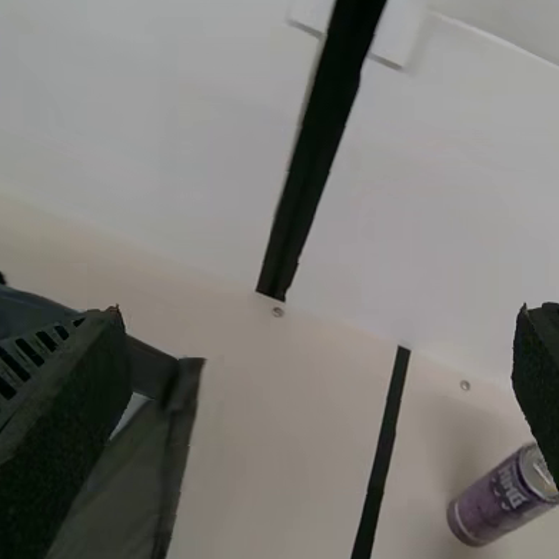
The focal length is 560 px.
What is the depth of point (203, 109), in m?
0.54
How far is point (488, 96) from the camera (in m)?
0.47
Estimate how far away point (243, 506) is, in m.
0.55
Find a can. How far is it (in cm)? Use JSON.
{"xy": [515, 492], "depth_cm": 50.5}
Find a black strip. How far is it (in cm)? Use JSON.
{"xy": [363, 546], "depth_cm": 56.3}
